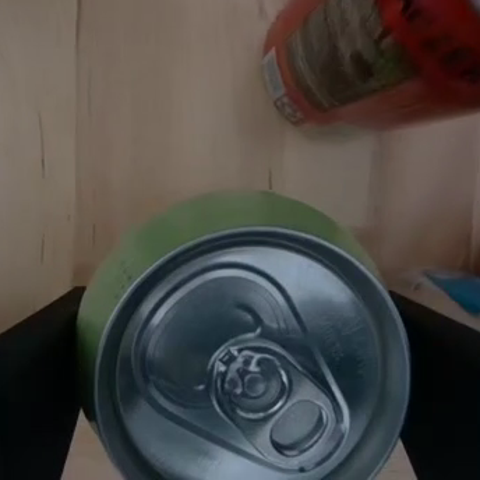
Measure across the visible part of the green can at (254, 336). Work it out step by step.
Actual span ≈ 6.0 cm
Opposite edges: (78, 336), (403, 336)
Span in the image = 403 - 78 = 325 px
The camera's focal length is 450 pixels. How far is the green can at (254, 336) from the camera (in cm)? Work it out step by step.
Depth = focal length × actual span / span in the image = 450 × 6.0 / 325 = 8.3 cm
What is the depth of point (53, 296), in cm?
20.2
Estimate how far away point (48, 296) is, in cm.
20.2
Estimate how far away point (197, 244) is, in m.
0.08
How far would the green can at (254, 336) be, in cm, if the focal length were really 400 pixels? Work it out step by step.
Depth = focal length × actual span / span in the image = 400 × 6.0 / 325 = 7.4 cm
